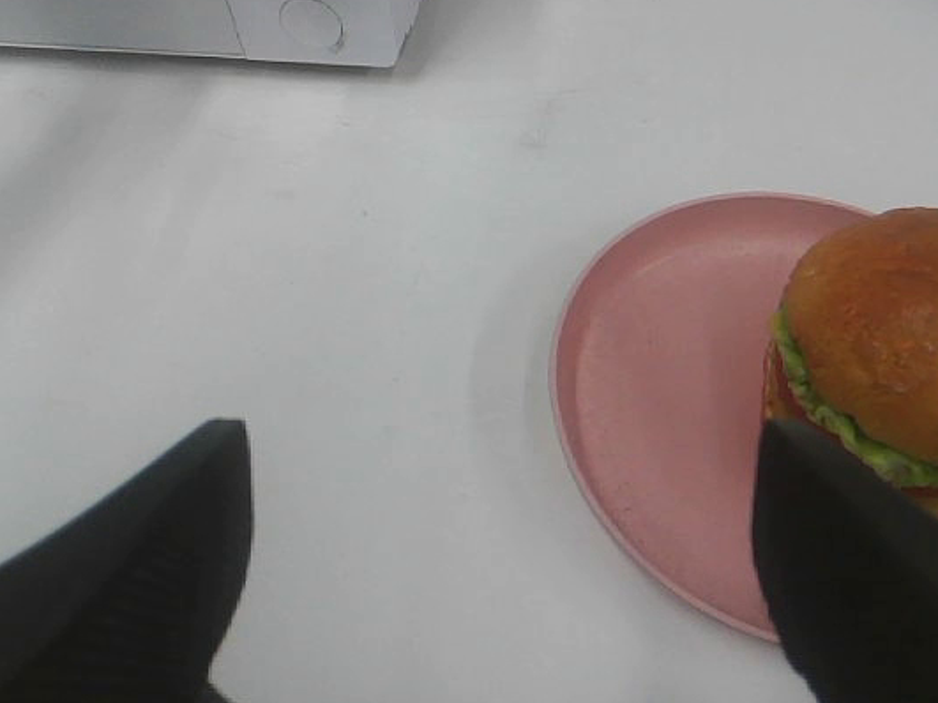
**how far the round pink plate at (682,373) from gripper fingers
[cm]**
27.8 centimeters

**Quick one: lateral offset from the jaws to the burger at (924,347) (cm)?**
13.7 centimeters right

**If the hand keeps moving straight where it points, how far until the fingertips are level with the burger at (924,347) (cm)?**
14.9 centimeters

